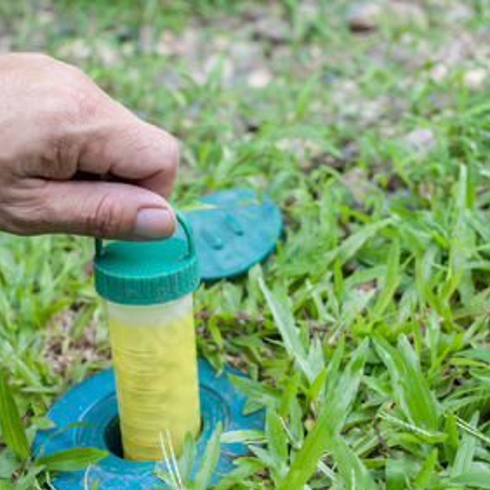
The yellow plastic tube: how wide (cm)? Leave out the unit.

4.4

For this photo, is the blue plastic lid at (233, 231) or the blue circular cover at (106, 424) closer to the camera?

blue circular cover

